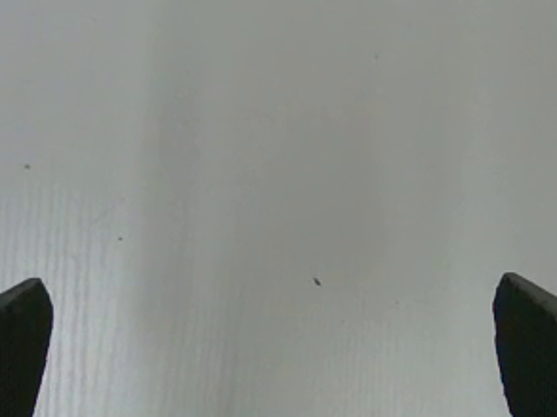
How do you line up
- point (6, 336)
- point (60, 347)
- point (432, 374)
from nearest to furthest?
1. point (6, 336)
2. point (60, 347)
3. point (432, 374)

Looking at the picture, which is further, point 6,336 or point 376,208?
point 376,208

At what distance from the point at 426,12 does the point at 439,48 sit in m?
0.02

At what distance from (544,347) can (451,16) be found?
33.4 centimetres

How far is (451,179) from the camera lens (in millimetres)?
414

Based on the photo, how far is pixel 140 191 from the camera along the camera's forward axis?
38.7 centimetres

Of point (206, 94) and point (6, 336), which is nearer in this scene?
point (6, 336)

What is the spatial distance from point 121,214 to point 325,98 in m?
0.12

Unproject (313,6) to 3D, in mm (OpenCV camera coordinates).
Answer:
(19, -111, 409)

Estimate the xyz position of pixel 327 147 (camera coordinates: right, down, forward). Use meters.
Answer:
(0.026, -0.033, 0.404)

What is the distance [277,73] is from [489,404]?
0.702ft

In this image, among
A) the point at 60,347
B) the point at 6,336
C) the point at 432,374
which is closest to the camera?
the point at 6,336

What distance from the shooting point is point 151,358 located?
38.2cm

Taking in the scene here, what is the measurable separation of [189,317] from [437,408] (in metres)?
0.14

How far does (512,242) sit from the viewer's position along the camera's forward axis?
0.42 meters

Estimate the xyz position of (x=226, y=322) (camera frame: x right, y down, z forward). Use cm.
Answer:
(-2.7, 5.9, 38.9)

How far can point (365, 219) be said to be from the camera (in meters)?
0.41

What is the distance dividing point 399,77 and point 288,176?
8.4 centimetres

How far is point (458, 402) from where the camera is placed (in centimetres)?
40.6

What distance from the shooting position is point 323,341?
1.301ft

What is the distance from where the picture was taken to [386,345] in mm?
402

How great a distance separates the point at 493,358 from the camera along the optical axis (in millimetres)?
411

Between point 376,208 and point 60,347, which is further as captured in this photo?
point 376,208
